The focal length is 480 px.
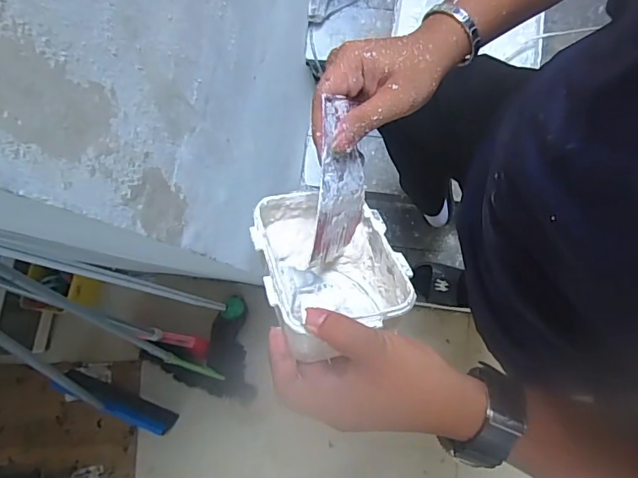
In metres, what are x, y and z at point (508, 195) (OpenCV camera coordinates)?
(0.145, -0.033, 0.350)

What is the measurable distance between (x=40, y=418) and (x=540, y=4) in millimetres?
1786

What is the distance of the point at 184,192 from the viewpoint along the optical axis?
686 mm

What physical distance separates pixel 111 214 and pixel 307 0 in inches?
32.54

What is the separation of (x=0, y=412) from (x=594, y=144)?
1893 millimetres

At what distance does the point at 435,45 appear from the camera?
35.4 cm

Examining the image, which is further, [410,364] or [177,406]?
[177,406]

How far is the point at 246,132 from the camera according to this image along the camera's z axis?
884 mm

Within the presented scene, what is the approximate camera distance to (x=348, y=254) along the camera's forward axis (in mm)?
405

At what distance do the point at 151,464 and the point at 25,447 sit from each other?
380mm

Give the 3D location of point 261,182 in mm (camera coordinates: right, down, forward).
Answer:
(-113, -115, 983)

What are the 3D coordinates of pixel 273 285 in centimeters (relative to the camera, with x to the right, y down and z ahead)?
(-3.0, 3.2, 33.9)

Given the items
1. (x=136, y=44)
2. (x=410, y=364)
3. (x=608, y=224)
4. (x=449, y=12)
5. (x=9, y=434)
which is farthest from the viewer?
(x=9, y=434)

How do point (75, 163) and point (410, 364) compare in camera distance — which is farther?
point (75, 163)

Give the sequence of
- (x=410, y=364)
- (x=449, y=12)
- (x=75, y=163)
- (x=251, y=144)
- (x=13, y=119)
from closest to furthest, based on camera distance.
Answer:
(x=410, y=364)
(x=449, y=12)
(x=13, y=119)
(x=75, y=163)
(x=251, y=144)

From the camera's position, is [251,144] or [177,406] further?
[177,406]

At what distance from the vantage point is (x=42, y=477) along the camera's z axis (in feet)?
5.271

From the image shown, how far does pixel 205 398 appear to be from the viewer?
164.6 centimetres

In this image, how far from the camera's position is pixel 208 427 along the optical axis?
1.633m

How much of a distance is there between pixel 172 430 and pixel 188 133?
1.215m

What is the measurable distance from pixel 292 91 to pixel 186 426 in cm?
111.3

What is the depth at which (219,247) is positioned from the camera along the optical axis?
0.814m

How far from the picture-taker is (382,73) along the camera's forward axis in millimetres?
338
